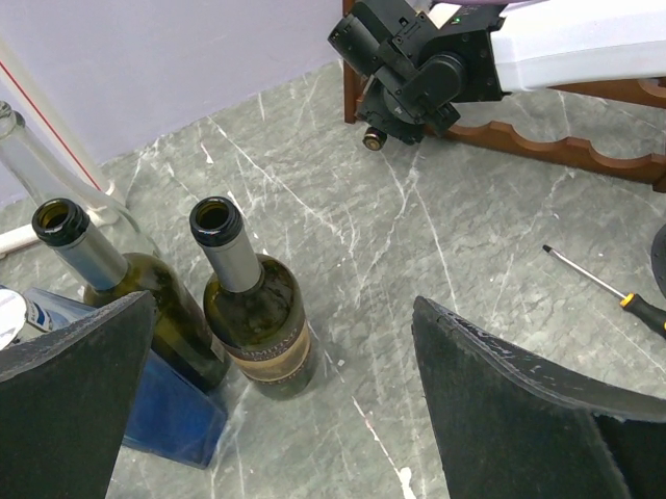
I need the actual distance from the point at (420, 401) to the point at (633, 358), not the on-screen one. 8.9 in
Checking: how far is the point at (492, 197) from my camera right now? 23.7 in
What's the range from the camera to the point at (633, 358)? 19.2 in
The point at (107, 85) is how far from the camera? 23.2 in
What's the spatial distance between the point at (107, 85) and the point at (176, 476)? 19.7 in
